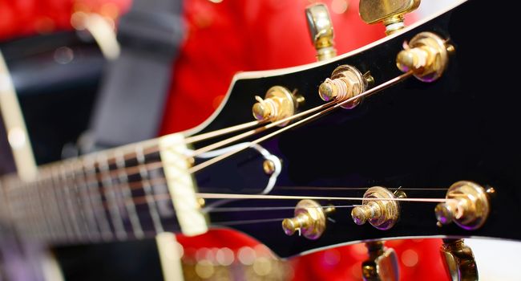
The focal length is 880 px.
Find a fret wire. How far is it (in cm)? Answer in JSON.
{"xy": [128, 195], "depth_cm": 45.3}
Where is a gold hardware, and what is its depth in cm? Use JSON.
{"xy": [321, 30], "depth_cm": 32.5}
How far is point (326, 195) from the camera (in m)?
0.338
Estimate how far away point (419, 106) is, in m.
0.295
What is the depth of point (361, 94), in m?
0.306
